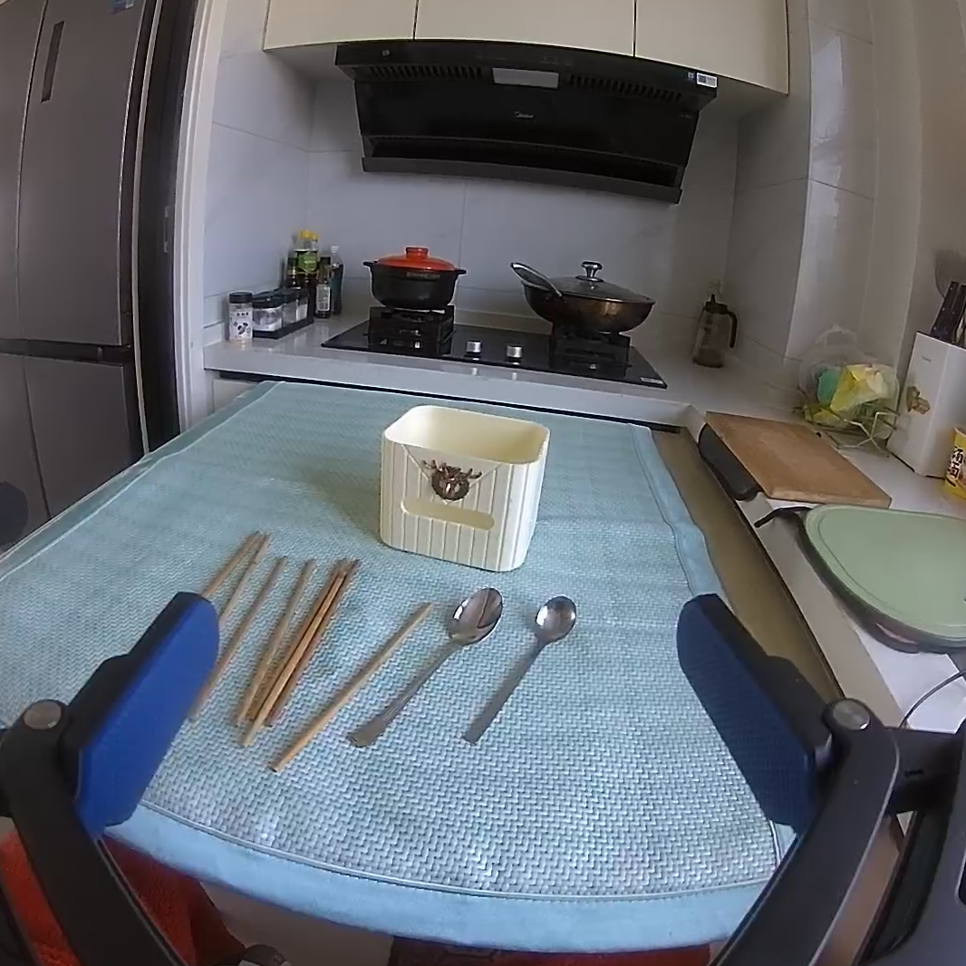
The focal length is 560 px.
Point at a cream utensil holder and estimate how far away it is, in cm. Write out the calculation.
Pixel: (461, 480)
Endpoints: (381, 474), (538, 500)
Apparent size = √((538 - 381)² + (500 - 474)²) = 159 px
True size ≈ 16.0 cm
Depth = focal length · true size / apparent size = 560 · 16.0 / 159 = 56.4 cm
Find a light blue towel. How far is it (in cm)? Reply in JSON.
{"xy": [602, 819], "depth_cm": 28.8}
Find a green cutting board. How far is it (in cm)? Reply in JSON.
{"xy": [909, 570], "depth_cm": 43.0}
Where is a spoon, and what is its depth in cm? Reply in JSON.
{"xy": [477, 615], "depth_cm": 46.8}
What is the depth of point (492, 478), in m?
0.53
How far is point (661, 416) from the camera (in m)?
1.03
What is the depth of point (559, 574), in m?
0.57
